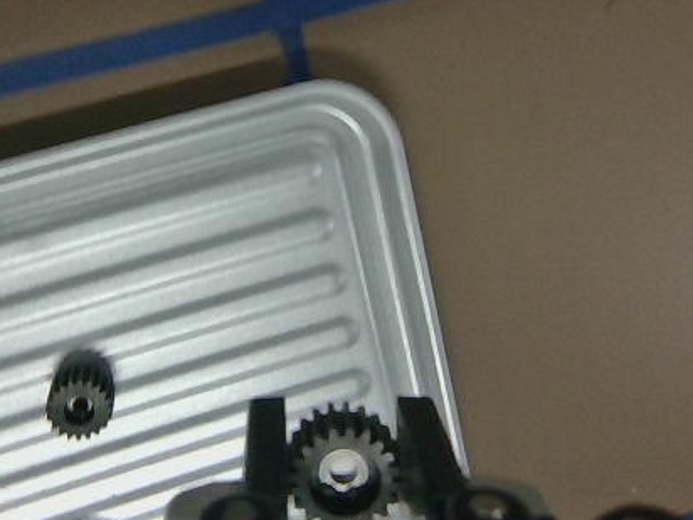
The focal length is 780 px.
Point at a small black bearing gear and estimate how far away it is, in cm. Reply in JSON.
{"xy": [83, 386], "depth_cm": 25.3}
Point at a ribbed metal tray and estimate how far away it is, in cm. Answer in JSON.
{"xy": [229, 246], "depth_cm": 26.4}
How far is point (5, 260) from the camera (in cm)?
25.3
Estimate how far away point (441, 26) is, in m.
0.262
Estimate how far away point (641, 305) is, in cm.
29.7
